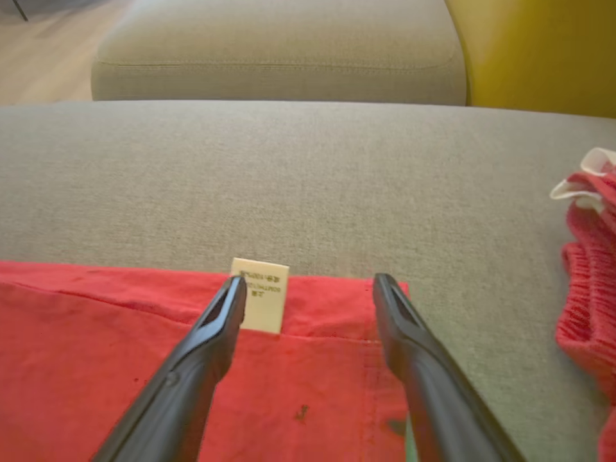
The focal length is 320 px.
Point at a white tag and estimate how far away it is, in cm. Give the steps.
Location: (261, 291)
Opposite edges: (251, 329), (261, 262)
Size in the image = √((261 - 251)² + (329 - 262)²) = 68 px
Physical size ≈ 3.3 cm
Depth = focal length × physical size / size in the image = 320 × 3.3 / 68 = 15.5 cm
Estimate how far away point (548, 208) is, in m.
0.21
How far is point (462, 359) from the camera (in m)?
0.15
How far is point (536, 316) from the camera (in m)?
0.16
